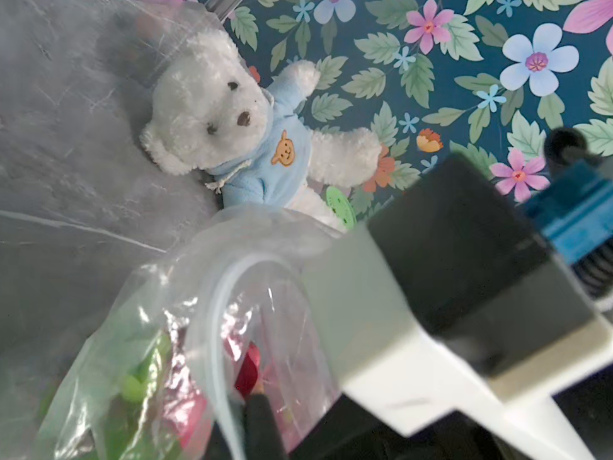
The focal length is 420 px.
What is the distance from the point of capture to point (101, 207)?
1.140 feet

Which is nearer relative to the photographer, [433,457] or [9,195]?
[433,457]

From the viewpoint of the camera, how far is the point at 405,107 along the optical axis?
685 millimetres

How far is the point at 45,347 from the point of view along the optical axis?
0.894ft

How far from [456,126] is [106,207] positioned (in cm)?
52.9

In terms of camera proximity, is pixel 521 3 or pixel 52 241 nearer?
pixel 52 241

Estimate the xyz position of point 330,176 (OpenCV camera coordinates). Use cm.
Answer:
(2.8, -6.8, 55.9)

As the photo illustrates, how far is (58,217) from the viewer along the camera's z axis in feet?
1.027

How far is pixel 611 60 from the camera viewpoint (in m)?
0.577

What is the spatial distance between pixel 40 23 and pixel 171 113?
0.503 feet

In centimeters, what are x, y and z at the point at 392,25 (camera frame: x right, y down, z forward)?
(13.0, -30.1, 64.8)

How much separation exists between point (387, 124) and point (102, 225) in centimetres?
50.0

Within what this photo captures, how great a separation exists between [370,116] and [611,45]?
12.53 inches

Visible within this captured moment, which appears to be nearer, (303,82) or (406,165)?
(303,82)

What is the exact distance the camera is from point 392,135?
27.90 inches

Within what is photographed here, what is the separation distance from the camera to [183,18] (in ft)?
1.905

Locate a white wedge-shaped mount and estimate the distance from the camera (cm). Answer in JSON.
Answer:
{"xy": [419, 352], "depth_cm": 7.4}

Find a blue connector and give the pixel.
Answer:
(577, 201)

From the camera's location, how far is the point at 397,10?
0.637 m
